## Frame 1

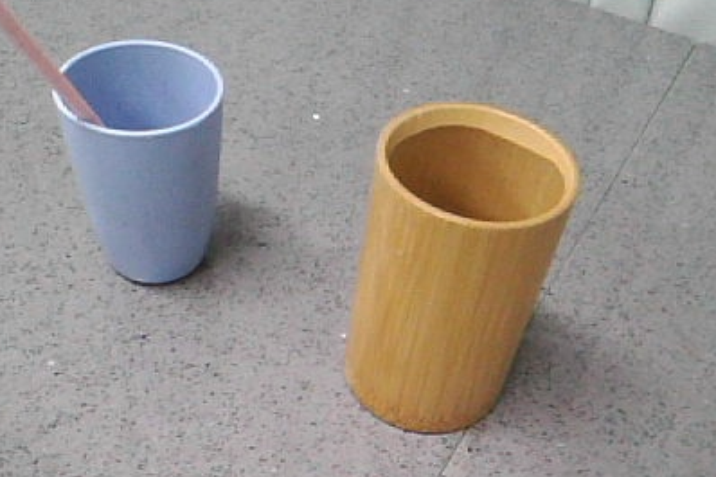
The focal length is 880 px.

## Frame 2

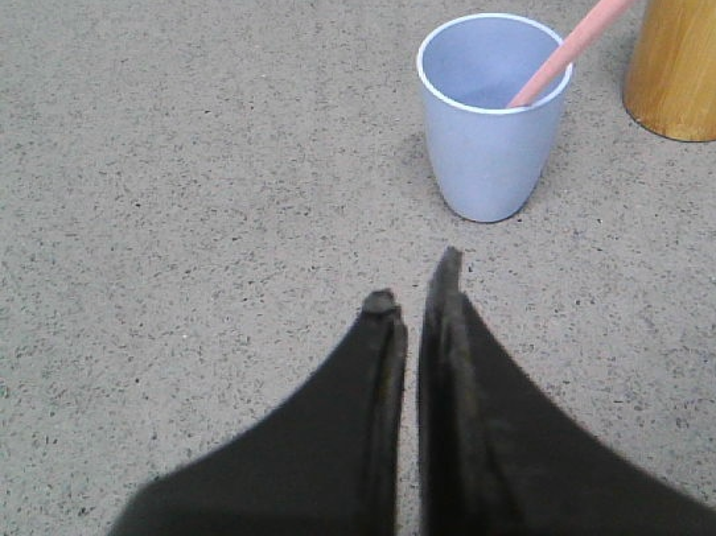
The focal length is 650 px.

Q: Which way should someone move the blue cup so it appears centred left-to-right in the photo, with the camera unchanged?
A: Left
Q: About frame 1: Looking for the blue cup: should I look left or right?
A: Left
